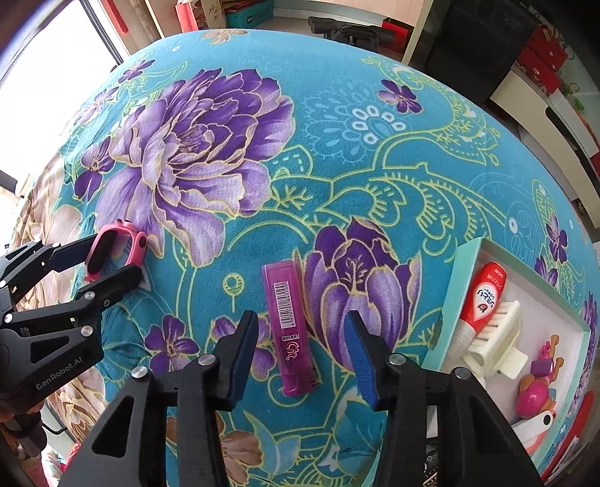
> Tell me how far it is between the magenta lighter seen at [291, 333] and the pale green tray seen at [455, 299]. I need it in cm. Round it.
roughly 10 centimetres
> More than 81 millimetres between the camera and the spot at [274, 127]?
Yes
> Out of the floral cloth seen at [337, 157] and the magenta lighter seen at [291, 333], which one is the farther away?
The floral cloth is the more distant one.
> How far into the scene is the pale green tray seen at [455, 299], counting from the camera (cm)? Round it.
Depth: 12 centimetres.
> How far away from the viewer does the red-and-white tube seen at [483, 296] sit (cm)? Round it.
About 11 centimetres.
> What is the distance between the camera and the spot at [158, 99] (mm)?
I'd say 169 millimetres.
